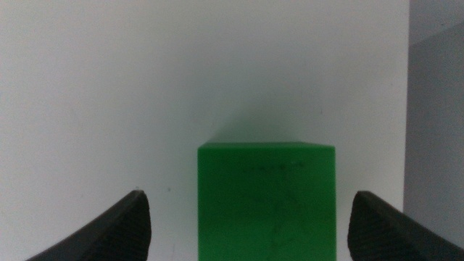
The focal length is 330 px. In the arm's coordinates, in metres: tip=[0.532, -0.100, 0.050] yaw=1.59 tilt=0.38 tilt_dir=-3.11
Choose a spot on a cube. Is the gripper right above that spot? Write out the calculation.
Cube: pixel (266, 199)
Going straight down, the gripper lands at: (250, 217)
Error right in the picture ≈ 0.006 m
Error up in the picture ≈ 0.007 m
Picture right, in the arm's axes = (cos(yaw), sin(yaw)) = (cos(1.59), sin(1.59)) = (-0.019, 1.000)
Picture up, in the arm's axes = (-sin(yaw), cos(yaw)) = (-1.000, -0.019)
Move = error right · picture right + error up · picture up = 0.006 · (-0.019, 1.000) + 0.007 · (-1.000, -0.019) = (-0.007, 0.006) m
Goal = tip + move = (0.532, -0.100) + (-0.007, 0.006) = (0.525, -0.094) m
Length of the move = √((-0.007)² + 0.006²) = 0.009 m
Lined up (within 0.02 m)? 0.009 < 0.02, so yes
